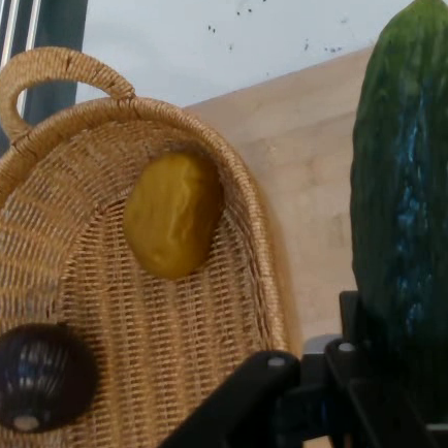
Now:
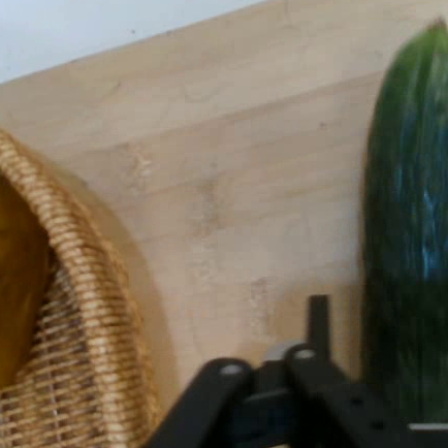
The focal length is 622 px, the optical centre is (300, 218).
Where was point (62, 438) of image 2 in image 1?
[224, 302]
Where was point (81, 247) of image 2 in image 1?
[248, 180]
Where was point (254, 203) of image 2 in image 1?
[335, 171]
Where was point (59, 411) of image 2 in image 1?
[223, 287]
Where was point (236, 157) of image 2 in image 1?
[326, 145]
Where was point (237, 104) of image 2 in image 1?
[327, 115]
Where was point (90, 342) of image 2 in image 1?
[253, 223]
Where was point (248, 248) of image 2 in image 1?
[331, 197]
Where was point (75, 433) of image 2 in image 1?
[232, 300]
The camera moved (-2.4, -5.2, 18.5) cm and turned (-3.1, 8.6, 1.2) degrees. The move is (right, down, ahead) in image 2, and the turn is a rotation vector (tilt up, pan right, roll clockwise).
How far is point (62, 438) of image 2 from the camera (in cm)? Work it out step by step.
Same point in image 1: (224, 302)
Lens distortion: small
With the camera's turn undone = (224, 302) rotated by (3.1, -8.6, -1.2) degrees = (129, 272)
Parallax in y = 272 − 438 = -166 px
Pixels from centre = 272 − 218 = 54 px
Depth = (focal length × move down − pixels from centre × move ahead) ÷ parallax = (622 × (-5.2) − 54 × 18.5) ÷ (-166) = (-3234.4 − 999) ÷ (-166) = -4233.4 ÷ (-166) = 25.5 cm
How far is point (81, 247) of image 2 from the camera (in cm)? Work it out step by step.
Same point in image 1: (248, 180)
Lens distortion: small
With the camera's turn undone = (248, 180) rotated by (3.1, -8.6, -1.2) degrees = (150, 147)
Parallax in y = 147 − 247 = -100 px
Pixels from centre = 147 − 218 = -71 px
Depth = (focal length × move down − pixels from centre × move ahead) ÷ parallax = (622 × (-5.2) − (-71) × 18.5) ÷ (-100) = (-3234.4 − (-1313.5)) ÷ (-100) = -1920.9 ÷ (-100) = 19.2 cm
